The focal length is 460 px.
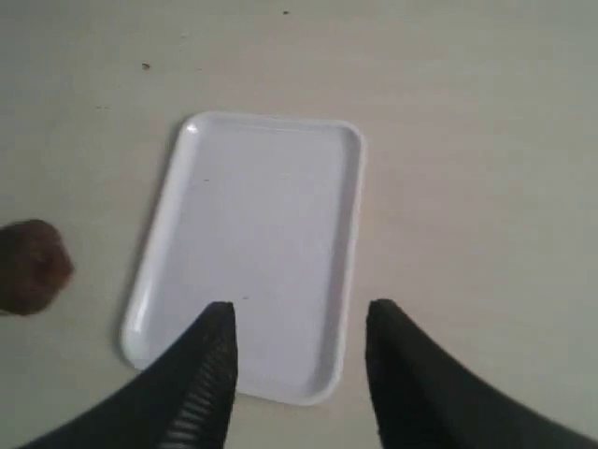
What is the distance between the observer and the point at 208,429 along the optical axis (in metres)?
0.090

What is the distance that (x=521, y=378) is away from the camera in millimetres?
354

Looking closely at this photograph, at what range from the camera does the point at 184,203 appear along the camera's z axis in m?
0.460

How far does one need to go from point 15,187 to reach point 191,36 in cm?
25.8

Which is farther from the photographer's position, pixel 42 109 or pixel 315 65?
pixel 42 109

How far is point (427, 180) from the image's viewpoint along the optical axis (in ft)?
1.409

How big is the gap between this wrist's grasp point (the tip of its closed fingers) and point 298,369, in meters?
0.282

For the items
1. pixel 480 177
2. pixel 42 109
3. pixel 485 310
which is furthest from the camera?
pixel 42 109

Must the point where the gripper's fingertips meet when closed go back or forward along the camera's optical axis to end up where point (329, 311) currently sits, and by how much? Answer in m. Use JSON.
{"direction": "forward", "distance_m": 0.276}

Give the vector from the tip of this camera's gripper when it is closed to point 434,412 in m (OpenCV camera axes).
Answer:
(0.019, -0.003, -0.051)

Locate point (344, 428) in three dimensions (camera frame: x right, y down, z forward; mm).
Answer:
(37, 173, 361)

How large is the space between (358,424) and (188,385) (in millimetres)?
322

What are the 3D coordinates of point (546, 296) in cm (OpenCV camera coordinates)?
(20.0, 7.2, 37.4)

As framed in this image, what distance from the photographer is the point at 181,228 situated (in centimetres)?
45.0

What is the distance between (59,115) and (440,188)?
0.428m

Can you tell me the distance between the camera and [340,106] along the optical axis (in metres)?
0.477

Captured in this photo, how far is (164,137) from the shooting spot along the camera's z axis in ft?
1.631

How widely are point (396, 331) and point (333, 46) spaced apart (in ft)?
1.505

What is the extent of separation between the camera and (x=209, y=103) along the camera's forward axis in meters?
0.504

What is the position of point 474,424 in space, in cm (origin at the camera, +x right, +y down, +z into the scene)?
(2.5, 3.1, 6.5)

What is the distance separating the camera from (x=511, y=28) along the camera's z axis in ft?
1.582

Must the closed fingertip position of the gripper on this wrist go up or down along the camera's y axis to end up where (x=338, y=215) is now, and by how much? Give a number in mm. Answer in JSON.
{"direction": "up", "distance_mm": 25}

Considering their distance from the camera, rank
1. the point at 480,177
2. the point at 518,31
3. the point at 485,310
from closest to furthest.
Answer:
the point at 485,310 → the point at 480,177 → the point at 518,31

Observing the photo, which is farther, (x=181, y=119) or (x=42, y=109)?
(x=42, y=109)

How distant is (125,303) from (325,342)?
19.1 cm

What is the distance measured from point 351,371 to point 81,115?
1.324 feet
